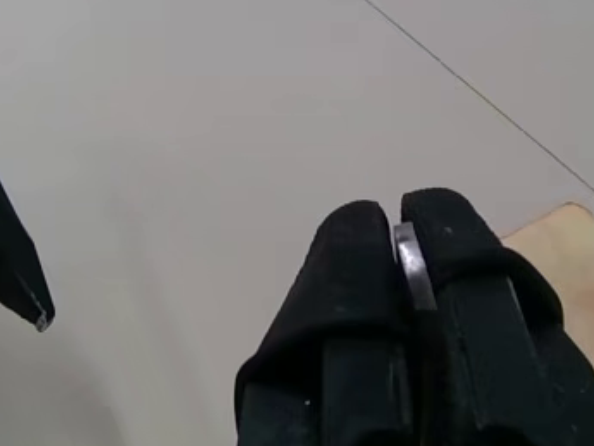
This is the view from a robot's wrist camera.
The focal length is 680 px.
How far into the scene is point x=117, y=264, counting from the camera?
Approximately 277 millimetres.
Find the depth of point x=412, y=49.
Approximately 481 millimetres.
Tell me the distance from the viewpoint to point x=334, y=360.
Approximately 64 millimetres.
How far is point x=488, y=291 from me, looking through this camera?
Approximately 69 millimetres.
How far is point x=197, y=272 from where the picture was taken?
Approximately 277 millimetres.
At what distance from the camera does point x=381, y=71 appear?
Approximately 448 millimetres.
Depth to point x=69, y=355, please.
Approximately 240 millimetres.
Say how far point x=197, y=272 is from point x=488, y=291.
Approximately 217 millimetres.
